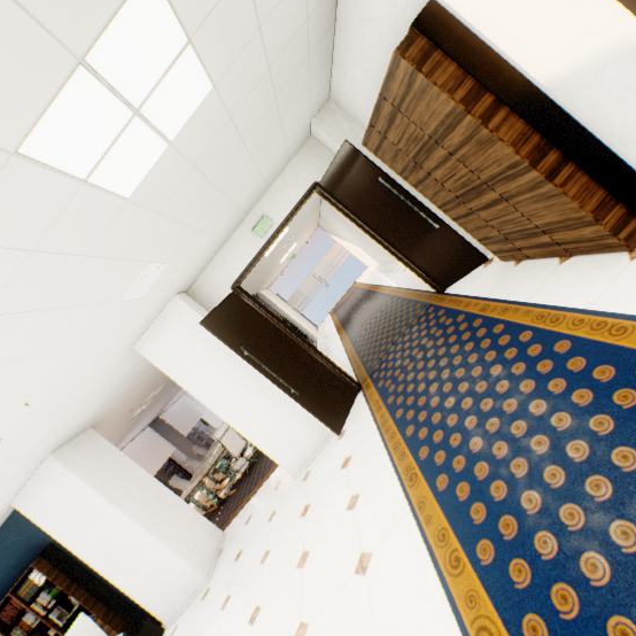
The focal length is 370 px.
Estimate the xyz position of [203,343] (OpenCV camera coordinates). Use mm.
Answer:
(-1627, 357, 5178)

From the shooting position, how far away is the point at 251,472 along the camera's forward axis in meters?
8.13

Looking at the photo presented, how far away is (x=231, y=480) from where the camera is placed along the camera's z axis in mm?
9442

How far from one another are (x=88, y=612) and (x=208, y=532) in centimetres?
219

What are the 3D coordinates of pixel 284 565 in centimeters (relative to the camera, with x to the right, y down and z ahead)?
(-36, 254, 390)

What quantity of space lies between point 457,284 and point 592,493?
3804 millimetres

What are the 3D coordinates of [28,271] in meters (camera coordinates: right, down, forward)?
(-1.76, -0.29, 2.16)

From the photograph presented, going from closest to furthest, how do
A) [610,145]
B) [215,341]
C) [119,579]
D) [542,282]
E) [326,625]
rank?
[610,145] → [326,625] → [542,282] → [215,341] → [119,579]

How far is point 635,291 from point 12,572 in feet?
29.3

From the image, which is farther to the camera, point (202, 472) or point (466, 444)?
point (202, 472)

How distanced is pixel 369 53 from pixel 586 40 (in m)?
1.98

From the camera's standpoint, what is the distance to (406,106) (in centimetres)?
296

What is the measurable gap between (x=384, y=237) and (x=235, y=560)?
16.5ft

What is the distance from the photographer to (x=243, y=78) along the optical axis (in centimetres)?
269

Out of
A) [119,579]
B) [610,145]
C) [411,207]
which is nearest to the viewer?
[610,145]

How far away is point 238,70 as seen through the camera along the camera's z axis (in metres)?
2.55

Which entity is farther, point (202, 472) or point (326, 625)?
point (202, 472)

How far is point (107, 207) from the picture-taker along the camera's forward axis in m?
2.38

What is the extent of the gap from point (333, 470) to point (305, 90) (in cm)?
436

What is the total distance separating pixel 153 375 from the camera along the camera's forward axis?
797cm

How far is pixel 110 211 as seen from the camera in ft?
8.03

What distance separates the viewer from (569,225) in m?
2.88

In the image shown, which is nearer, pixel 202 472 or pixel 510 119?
pixel 510 119
